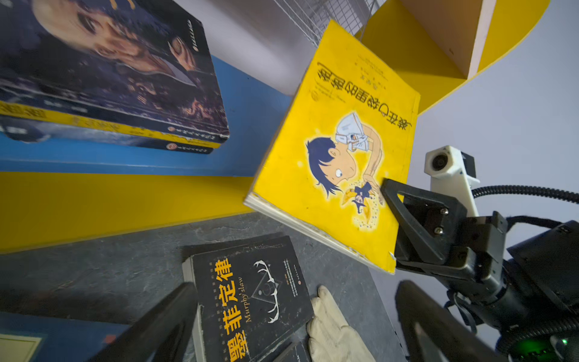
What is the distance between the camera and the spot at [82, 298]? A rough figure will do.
8in
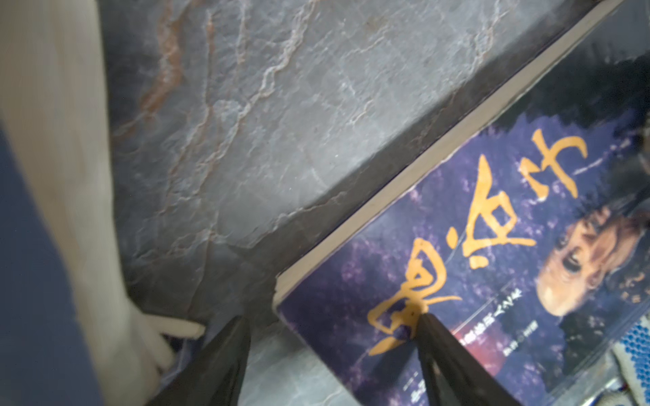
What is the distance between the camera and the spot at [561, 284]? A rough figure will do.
4in
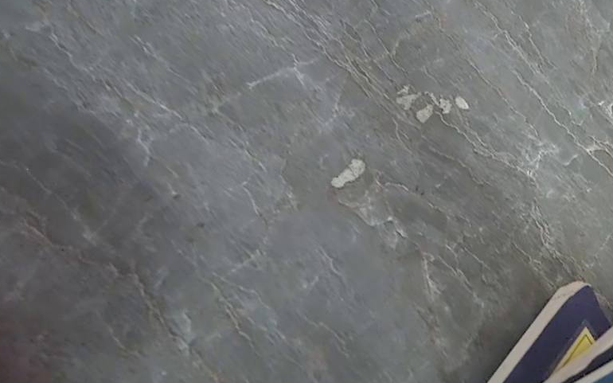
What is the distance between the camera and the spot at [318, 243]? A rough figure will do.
9in
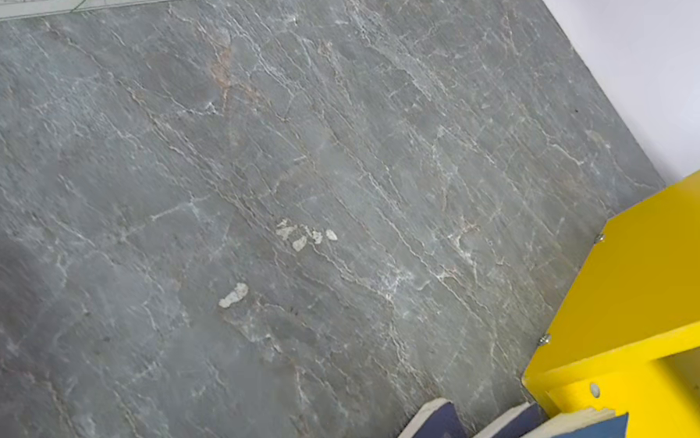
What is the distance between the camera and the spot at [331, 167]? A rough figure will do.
13in
